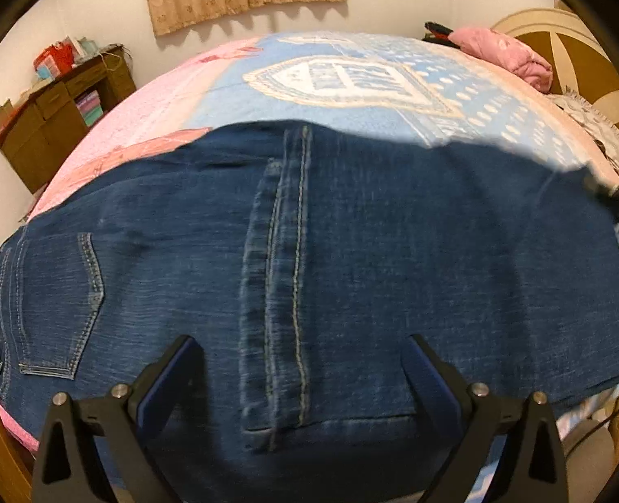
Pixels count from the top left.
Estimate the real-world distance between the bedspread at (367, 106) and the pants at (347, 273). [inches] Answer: About 10.3 inches
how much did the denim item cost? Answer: can't tell from the photo
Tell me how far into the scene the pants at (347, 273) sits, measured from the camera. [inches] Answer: About 4.6 inches
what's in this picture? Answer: A robot gripper's two fingers are in front of a blue denim garment laid out on a bed in a bedroom.
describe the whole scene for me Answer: A dark blue denim garment is spread over a bed with a pink and light blue patterned cover, with two dark gripper fingers in front of it. A brown wooden desk with things on it stands at the back left. Something pink and bundled up lies near the headboard at the back right.
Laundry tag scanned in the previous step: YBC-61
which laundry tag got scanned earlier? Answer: YBC-61
